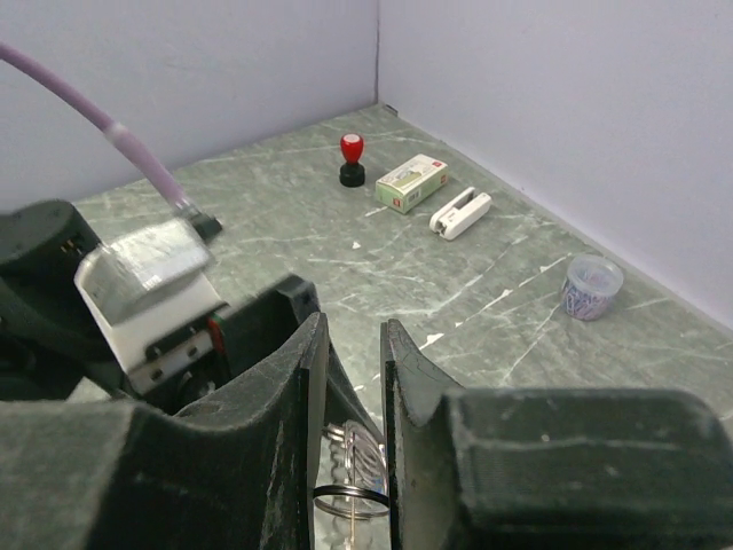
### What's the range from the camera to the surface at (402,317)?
about 534 mm

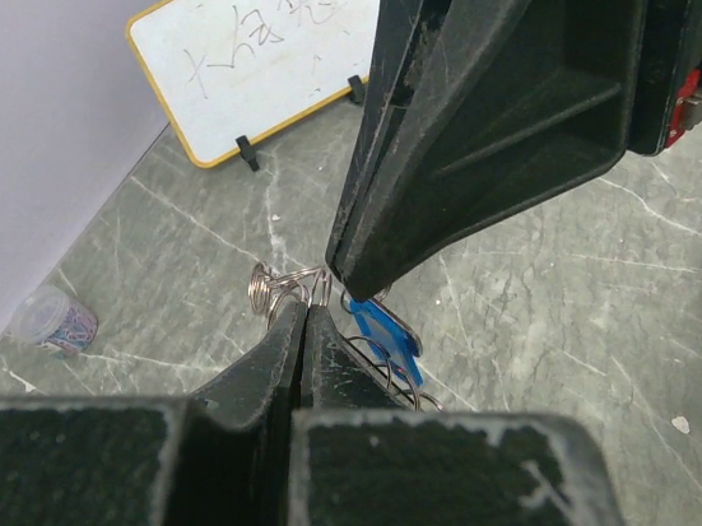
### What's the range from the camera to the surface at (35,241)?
about 593 mm

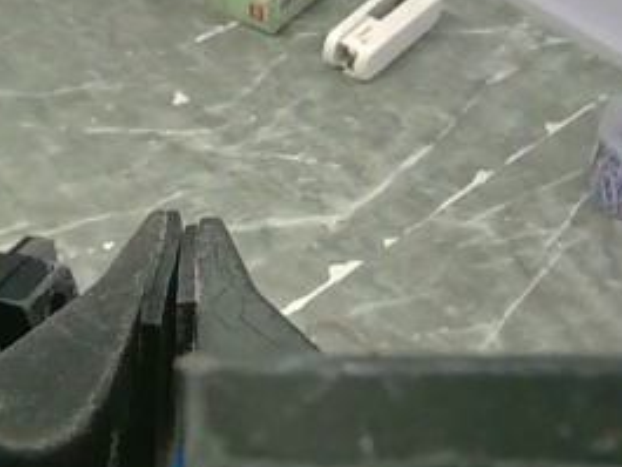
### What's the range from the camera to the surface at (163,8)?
about 696 mm

